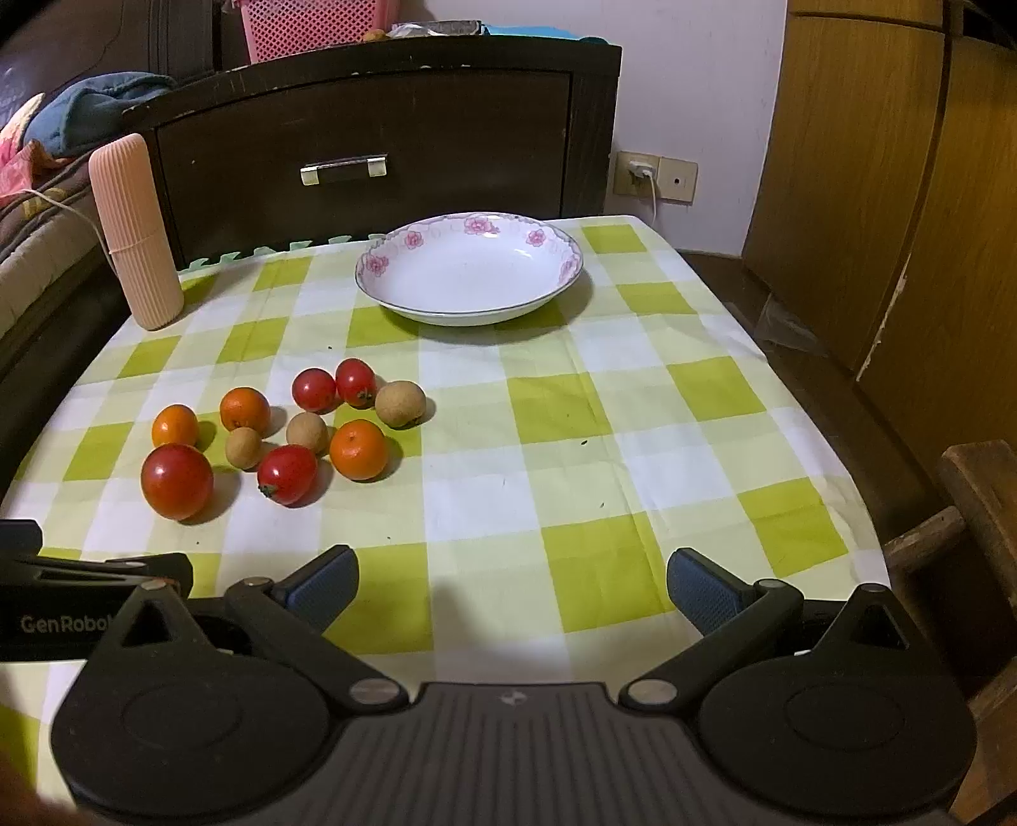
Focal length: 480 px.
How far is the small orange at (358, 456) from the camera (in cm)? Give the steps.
True span ~ 3.2 cm
Edge pixels: (358, 419), (358, 480)
Span in the image = 480 - 419 = 61 px
Depth = focal length * true span / span in the image = 480 * 3.2 / 61 = 25.2 cm
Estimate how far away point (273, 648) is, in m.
0.063
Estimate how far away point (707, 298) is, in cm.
37.5
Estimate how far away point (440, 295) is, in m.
0.366
